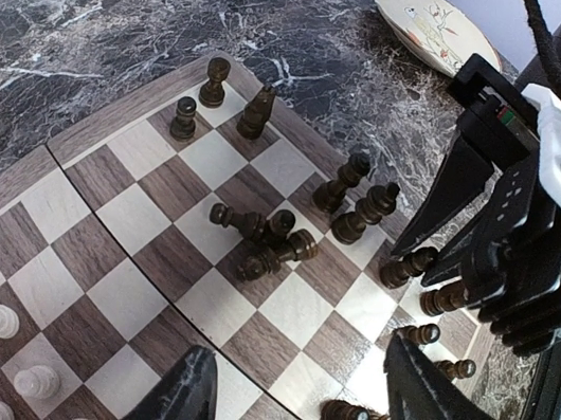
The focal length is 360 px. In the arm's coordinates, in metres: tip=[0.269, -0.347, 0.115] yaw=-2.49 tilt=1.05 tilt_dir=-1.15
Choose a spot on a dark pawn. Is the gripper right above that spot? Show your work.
Dark pawn: pixel (212, 92)
Going straight down, the gripper lands at: (243, 368)
Error right in the image ≈ -0.032 m
Error up in the image ≈ 0.153 m
Image right, in the arm's axes = (cos(yaw), sin(yaw)) = (cos(-2.49), sin(-2.49)) = (-0.795, -0.606)
Image up, in the arm's axes = (-sin(yaw), cos(yaw)) = (0.606, -0.795)
Move = error right × image right + error up × image up = -0.032 × (-0.795, -0.606) + 0.153 × (0.606, -0.795) = (0.118, -0.102) m
New position = tip + move = (0.269, -0.347) + (0.118, -0.102) = (0.387, -0.449) m
Length of the move = √(0.118² + (-0.102)²) = 0.156 m
Lined up (within 0.02 m)? 0.156 ≥ 0.02, so no
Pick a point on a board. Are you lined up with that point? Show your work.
Board: pixel (94, 239)
Going straight down, the gripper lands at: (243, 368)
Error right in the image ≈ -0.079 m
Error up in the image ≈ 0.053 m
Image right, in the arm's axes = (cos(yaw), sin(yaw)) = (cos(-2.49), sin(-2.49)) = (-0.795, -0.606)
Image up, in the arm's axes = (-sin(yaw), cos(yaw)) = (0.606, -0.795)
Move = error right × image right + error up × image up = -0.079 × (-0.795, -0.606) + 0.053 × (0.606, -0.795) = (0.095, 0.006) m
New position = tip + move = (0.269, -0.347) + (0.095, 0.006) = (0.364, -0.341) m
Length of the move = √(0.095² + 0.006²) = 0.095 m
Lined up (within 0.02 m)? 0.095 ≥ 0.02, so no
